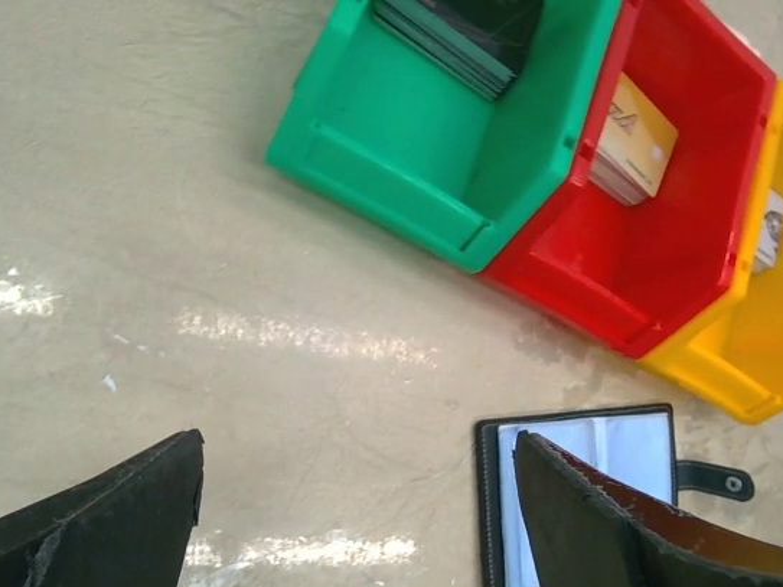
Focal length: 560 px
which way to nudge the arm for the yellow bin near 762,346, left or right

Right.

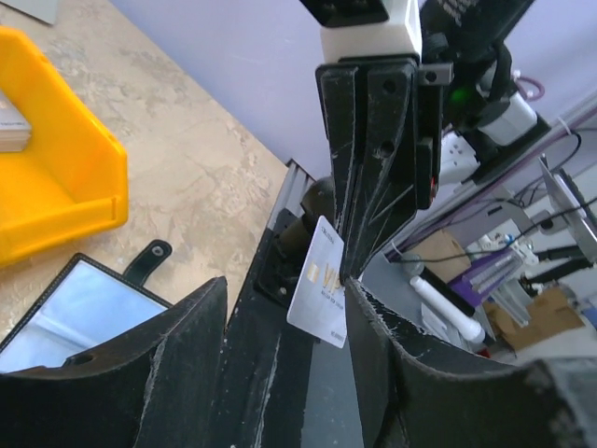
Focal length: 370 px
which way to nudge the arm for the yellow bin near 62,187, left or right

Left.

